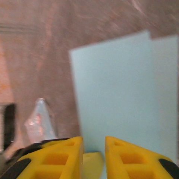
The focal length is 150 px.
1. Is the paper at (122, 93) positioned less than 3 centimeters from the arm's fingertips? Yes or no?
no
